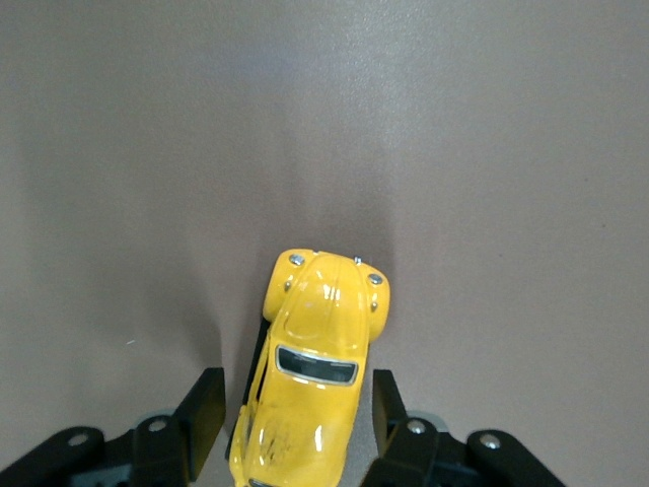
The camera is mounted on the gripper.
> which is nearer, the point at [409, 168] or the car seen at [315, 374]
Use a full sentence.
In this photo, of the point at [409, 168] and the car seen at [315, 374], the one closer to the camera is the car seen at [315, 374].
> Give me the depth of the point at [505, 93]. Use a full sentence.
The range from the camera to the point at [505, 93] is 16.6 cm.
> Any idea how far the car seen at [315, 374] is from the point at [425, 425]? Use a full sentence.
The distance of the car seen at [315, 374] from the point at [425, 425] is about 3.8 cm.
> Next: the point at [425, 425] or the point at [97, 306], which is closer to the camera? Use a full sentence.
Comparing the point at [425, 425] and the point at [97, 306], the smaller distance from the camera belongs to the point at [425, 425].
